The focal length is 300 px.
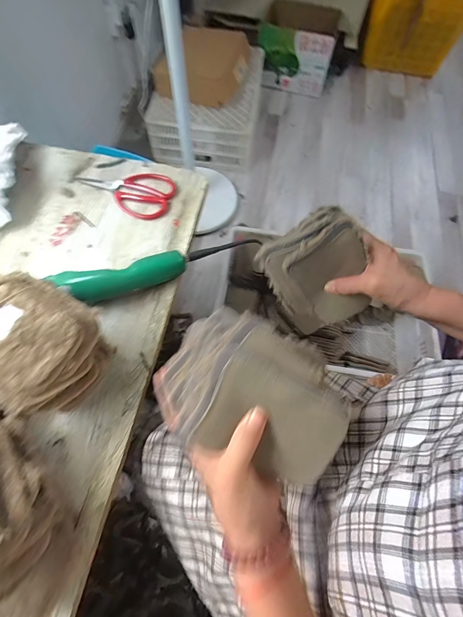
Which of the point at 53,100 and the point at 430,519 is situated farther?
the point at 53,100

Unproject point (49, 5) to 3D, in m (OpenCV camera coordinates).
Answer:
(-0.721, -1.201, 1.239)

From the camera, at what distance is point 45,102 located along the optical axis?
5.144ft

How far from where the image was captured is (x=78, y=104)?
5.132 ft

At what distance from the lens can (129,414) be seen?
0.387 m

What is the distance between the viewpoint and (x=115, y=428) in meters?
0.378

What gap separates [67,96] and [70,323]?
174.5 cm

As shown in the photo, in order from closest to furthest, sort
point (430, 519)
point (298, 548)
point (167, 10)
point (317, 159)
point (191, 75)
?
point (430, 519) → point (298, 548) → point (167, 10) → point (191, 75) → point (317, 159)

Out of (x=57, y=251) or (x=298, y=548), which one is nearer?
(x=298, y=548)

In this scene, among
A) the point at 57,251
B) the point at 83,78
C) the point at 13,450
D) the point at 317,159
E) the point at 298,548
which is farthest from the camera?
the point at 83,78

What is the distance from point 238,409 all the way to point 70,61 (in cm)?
181.9

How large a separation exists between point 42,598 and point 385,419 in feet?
1.205

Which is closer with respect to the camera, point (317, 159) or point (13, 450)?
point (13, 450)

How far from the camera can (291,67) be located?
4.762 feet

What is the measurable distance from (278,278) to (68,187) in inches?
17.24

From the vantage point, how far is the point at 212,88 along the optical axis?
1.185 m

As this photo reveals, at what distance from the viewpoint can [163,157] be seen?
1.321 metres

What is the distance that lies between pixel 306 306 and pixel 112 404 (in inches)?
11.49

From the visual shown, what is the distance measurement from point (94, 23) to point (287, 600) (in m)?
1.815

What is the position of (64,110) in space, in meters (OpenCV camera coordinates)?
(-0.858, -1.021, 1.597)

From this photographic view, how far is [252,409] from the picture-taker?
0.809 feet

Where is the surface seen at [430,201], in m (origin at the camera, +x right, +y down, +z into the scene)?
(0.814, -0.436, 1.228)

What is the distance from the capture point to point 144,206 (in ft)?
1.783
